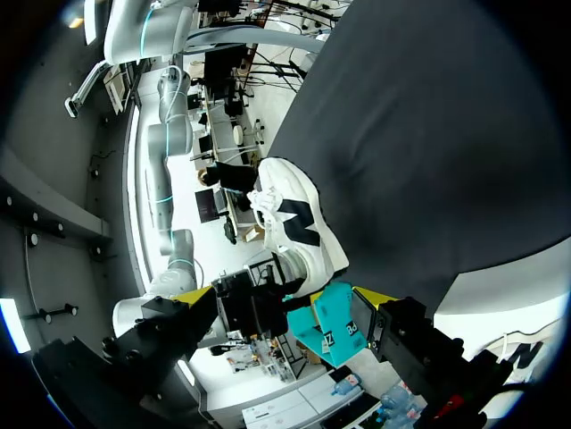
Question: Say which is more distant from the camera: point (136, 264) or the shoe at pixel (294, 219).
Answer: point (136, 264)

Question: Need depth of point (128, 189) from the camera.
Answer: roughly 2.51 metres

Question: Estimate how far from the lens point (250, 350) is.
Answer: roughly 2.89 metres

